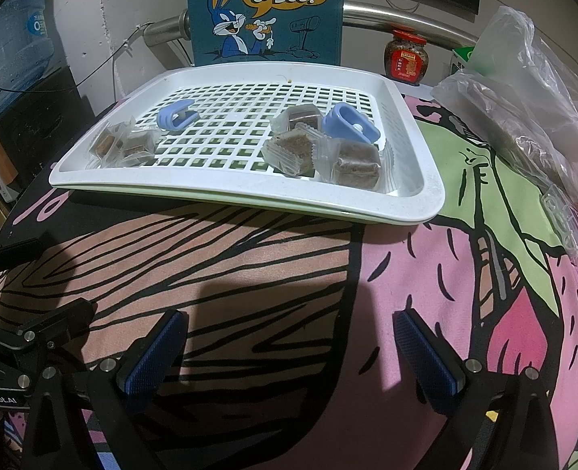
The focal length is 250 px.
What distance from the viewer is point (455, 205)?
0.516 ft

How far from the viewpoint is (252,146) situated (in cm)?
17.9

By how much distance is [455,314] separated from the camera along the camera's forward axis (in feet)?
0.35

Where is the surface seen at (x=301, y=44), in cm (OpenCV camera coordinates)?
(2.0, -30.9, 31.4)

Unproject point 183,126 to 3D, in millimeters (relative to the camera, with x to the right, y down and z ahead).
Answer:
(-97, -101, 199)

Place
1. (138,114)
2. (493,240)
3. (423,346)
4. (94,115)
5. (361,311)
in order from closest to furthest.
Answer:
(423,346) < (361,311) < (493,240) < (138,114) < (94,115)

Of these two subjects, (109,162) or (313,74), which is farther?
(313,74)

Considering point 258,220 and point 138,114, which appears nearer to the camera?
point 258,220

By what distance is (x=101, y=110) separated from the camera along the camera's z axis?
1.297 feet

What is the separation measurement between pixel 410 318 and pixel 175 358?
0.11 metres

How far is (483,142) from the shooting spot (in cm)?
22.6

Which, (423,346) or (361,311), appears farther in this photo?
(361,311)

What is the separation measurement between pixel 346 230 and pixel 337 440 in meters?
0.11

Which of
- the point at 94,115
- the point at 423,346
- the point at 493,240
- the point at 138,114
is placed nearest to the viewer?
the point at 423,346

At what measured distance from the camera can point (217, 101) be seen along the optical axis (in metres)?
0.24

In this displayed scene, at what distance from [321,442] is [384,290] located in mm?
81

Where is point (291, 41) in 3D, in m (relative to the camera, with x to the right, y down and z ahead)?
(0.003, -0.314, 0.314)

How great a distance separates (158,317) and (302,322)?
0.244ft

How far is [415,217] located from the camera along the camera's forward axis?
106 mm

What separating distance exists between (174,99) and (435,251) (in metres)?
0.33

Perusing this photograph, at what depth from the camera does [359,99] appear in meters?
0.25

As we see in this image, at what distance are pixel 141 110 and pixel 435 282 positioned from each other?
346mm

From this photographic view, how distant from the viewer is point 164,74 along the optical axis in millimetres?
415
